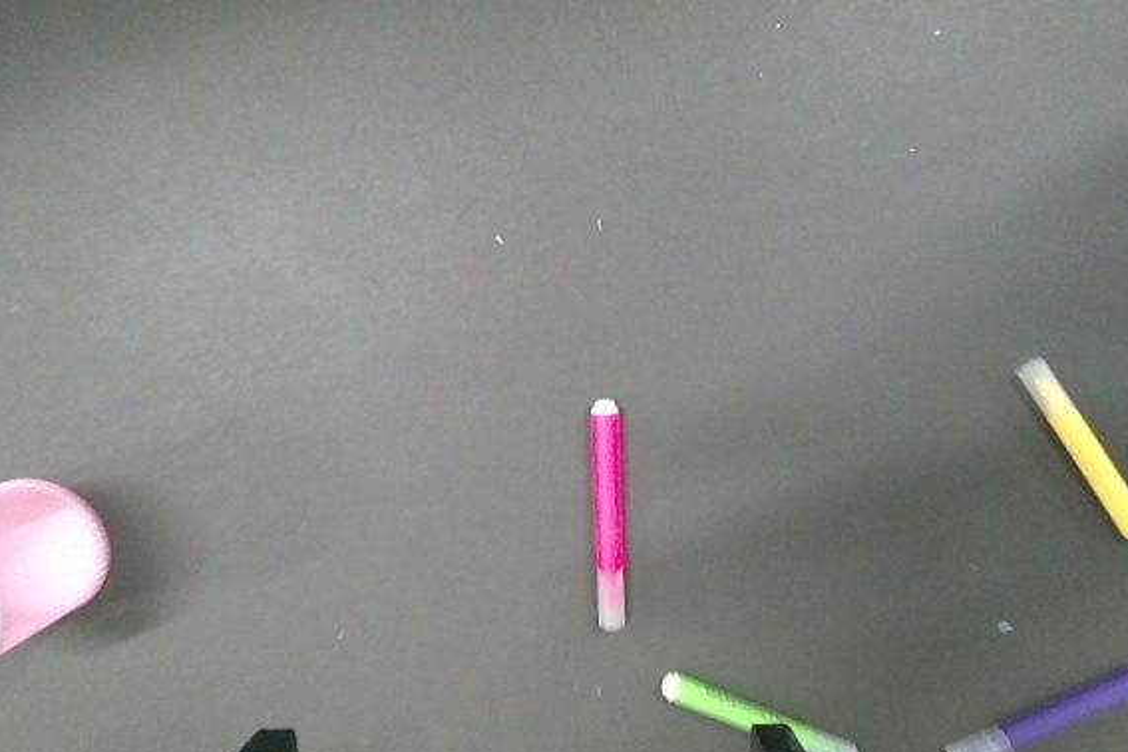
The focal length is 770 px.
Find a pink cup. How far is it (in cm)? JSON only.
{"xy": [20, 546], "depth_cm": 38.1}
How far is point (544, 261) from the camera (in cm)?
41.9
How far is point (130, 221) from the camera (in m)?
0.407
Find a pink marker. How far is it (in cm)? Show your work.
Position in the image: (603, 416)
Endpoints: (604, 400), (613, 631)
Apparent span = √((613 − 604)² + (631 − 400)²) = 231 px
Actual span ≈ 13.7 cm
Distance from the camera = focal length × actual span ÷ apparent span = 770 × 13.7 ÷ 231 = 45.7 cm
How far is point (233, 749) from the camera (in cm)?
47.3
